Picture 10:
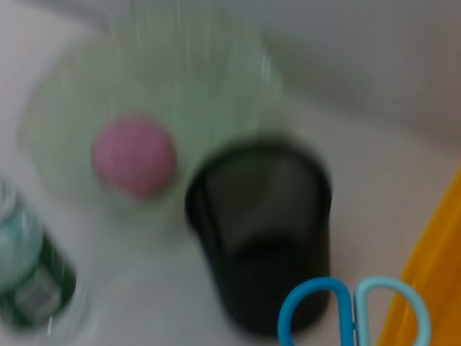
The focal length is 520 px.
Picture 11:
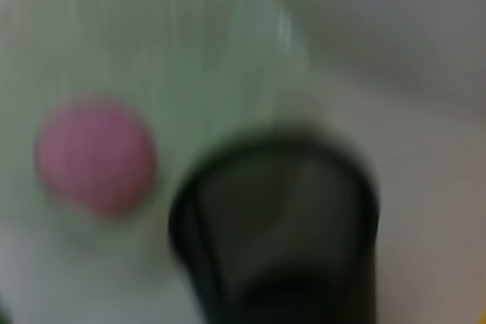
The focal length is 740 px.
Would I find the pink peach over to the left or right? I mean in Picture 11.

left

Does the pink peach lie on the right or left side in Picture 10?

left

